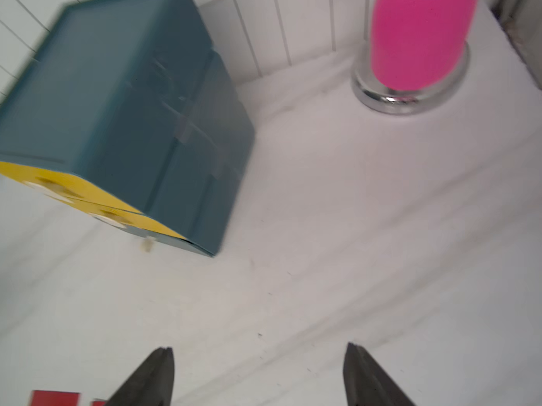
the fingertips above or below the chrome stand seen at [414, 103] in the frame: Below.
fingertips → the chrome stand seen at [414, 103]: 38.6 centimetres.
